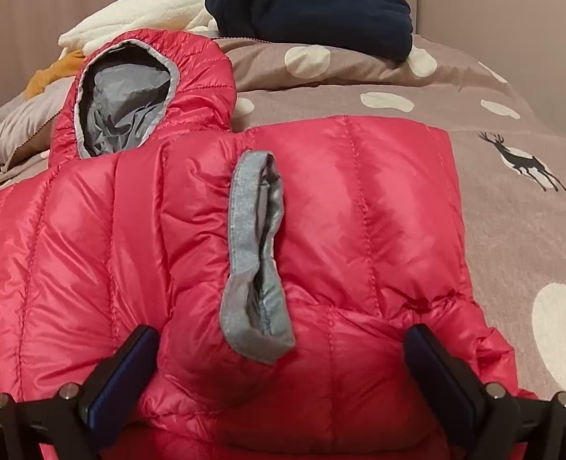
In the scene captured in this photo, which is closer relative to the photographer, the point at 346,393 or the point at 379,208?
the point at 346,393

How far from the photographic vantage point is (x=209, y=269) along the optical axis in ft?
0.325

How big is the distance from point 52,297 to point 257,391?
99 mm

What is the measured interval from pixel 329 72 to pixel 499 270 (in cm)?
33.4

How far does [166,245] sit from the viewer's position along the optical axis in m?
0.109

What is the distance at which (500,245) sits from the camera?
0.457ft

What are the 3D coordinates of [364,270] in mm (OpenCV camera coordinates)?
(29, 14, 99)

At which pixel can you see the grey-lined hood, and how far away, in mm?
(129, 103), 243 mm

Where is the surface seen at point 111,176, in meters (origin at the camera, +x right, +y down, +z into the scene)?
(-0.087, -0.028, 0.128)

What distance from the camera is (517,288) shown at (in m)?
0.117

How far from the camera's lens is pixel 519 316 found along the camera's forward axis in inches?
4.14

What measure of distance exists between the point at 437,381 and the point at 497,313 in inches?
2.76

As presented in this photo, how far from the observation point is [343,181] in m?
0.112

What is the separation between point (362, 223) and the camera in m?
0.105

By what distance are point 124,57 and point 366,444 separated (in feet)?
1.257

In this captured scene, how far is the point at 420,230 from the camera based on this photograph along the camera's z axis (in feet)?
0.325

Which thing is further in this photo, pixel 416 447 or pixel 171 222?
pixel 171 222

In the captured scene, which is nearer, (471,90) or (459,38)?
(471,90)

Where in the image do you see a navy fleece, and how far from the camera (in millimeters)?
[313,8], 328 millimeters
